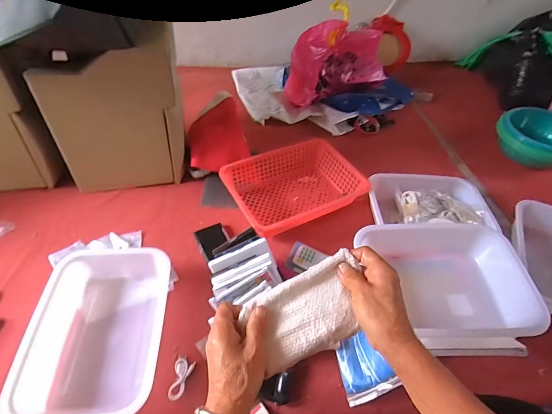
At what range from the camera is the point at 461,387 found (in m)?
0.29

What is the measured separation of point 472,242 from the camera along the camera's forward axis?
0.63 meters

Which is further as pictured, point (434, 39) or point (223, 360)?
point (434, 39)

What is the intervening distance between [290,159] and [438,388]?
0.68 meters

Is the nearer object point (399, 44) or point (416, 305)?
point (416, 305)

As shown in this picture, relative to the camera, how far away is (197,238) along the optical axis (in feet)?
2.36

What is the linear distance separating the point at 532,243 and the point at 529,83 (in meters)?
0.65

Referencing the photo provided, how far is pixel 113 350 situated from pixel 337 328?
0.45m

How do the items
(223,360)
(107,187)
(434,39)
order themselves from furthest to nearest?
1. (434,39)
2. (107,187)
3. (223,360)

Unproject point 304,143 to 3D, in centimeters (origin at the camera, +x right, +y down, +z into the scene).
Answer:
(8.2, -17.9, 89.2)

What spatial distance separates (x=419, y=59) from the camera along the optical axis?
4.993 ft

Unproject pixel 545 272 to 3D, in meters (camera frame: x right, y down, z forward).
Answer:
(0.690, 0.168, 0.805)

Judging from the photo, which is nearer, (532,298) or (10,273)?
(532,298)

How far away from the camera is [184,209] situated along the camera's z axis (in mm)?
796

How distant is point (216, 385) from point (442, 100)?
5.555 feet

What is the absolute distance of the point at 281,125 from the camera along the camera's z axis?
1058mm

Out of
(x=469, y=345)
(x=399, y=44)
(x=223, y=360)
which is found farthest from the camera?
(x=399, y=44)

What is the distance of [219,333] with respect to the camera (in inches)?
13.06

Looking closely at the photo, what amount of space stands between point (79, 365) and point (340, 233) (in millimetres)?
650

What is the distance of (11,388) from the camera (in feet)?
1.53

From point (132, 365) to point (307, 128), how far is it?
821mm

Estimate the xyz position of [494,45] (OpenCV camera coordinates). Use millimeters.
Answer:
(858, -634, 1237)

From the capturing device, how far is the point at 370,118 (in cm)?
108.6
